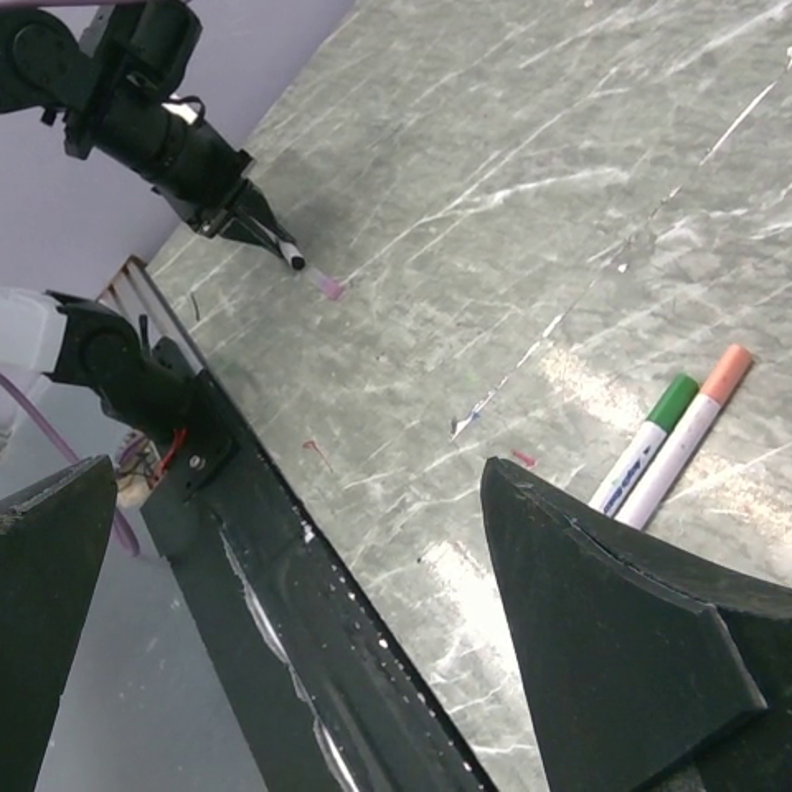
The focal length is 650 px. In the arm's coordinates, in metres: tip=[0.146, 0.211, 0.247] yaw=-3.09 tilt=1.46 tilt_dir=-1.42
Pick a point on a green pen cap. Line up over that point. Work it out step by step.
Green pen cap: pixel (670, 408)
Going straight down, the gripper lands at: (628, 635)
Offset right in the picture ≈ 0.047 m
Offset up in the picture ≈ 0.105 m
Picture right, in the arm's axes = (cos(yaw), sin(yaw)) = (cos(-3.09), sin(-3.09)) = (-0.999, -0.052)
Picture up, in the arm's axes = (-sin(yaw), cos(yaw)) = (0.052, -0.999)
Move = offset right · picture right + offset up · picture up = 0.047 · (-0.999, -0.052) + 0.105 · (0.052, -0.999) = (-0.041, -0.107) m
Target = tip + move = (0.146, 0.211) + (-0.041, -0.107) = (0.105, 0.104) m
Length of the move = √((-0.041)² + (-0.107)²) = 0.115 m
Lined up before moving (within 0.02 m)? 0.115 ≥ 0.02, so no
